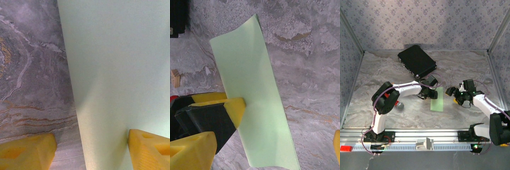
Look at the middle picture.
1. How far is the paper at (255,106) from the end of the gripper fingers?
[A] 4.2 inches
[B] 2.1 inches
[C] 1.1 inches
[A] 4.2 inches
